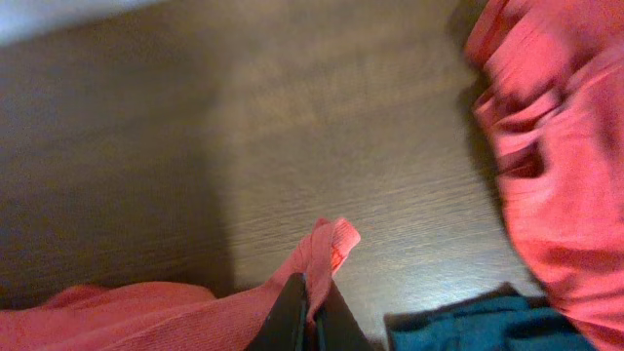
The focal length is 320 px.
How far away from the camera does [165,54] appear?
287 mm

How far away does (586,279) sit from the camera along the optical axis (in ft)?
0.78

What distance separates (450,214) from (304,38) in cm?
19.9

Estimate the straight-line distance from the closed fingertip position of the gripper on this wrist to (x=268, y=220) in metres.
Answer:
0.19

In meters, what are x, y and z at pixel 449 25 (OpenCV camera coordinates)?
(0.120, -0.127, 0.269)

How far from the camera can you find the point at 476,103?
0.26 m

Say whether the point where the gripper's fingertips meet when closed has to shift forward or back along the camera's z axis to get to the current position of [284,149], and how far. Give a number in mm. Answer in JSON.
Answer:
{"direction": "forward", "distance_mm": 185}

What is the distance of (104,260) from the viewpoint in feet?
0.96

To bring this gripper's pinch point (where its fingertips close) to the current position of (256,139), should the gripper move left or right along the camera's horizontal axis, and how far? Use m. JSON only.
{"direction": "left", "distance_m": 0.046}

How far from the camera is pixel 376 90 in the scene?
0.27 m

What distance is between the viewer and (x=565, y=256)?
24.4cm

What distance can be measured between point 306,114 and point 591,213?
23.3cm

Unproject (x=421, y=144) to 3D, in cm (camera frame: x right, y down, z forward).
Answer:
(9.6, -2.6, 27.1)

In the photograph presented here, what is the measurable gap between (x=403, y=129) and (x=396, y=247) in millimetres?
102

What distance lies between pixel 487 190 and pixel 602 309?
4.47 inches

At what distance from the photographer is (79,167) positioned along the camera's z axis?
29.3 centimetres

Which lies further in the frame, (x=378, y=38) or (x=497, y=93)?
(x=378, y=38)

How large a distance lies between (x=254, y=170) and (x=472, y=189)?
0.19 m

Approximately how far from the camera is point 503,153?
23.9 cm

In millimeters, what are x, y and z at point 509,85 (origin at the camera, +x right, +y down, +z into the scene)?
(153, -68, 239)

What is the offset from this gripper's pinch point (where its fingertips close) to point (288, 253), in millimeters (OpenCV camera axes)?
(-18, 34, 184)

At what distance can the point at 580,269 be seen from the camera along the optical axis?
0.24m

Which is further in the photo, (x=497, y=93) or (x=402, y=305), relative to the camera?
(x=402, y=305)

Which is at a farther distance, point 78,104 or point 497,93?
point 78,104

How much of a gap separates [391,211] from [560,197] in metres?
0.13
